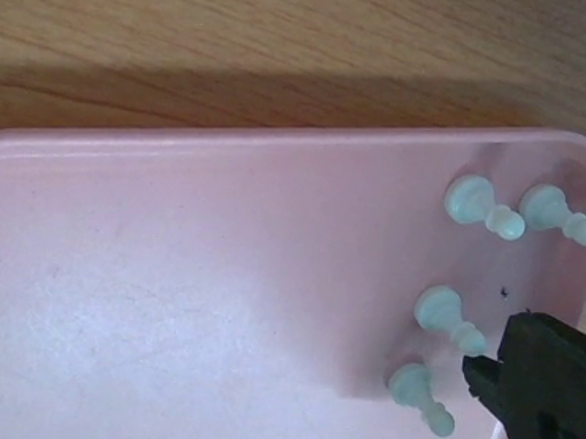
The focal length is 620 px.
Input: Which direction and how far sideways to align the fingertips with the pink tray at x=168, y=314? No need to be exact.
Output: 13 millimeters left
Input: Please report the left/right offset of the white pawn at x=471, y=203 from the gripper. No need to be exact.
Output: 79 millimeters right
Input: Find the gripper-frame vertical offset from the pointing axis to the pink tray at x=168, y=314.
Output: 52 millimeters down
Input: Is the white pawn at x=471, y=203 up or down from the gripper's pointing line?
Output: down
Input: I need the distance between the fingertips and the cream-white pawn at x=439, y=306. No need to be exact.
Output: roughly 132 millimeters
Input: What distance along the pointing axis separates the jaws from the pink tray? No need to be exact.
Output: roughly 67 millimeters
